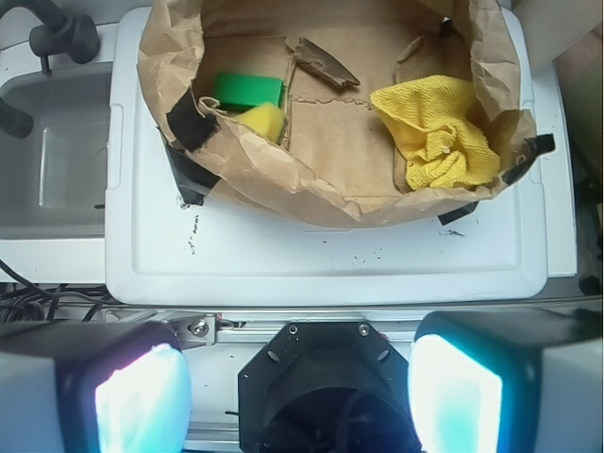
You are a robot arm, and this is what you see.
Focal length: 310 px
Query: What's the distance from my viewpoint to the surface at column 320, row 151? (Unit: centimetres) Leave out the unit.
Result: 29.0
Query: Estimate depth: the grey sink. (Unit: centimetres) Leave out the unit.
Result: 36.7
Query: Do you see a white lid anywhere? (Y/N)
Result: Y
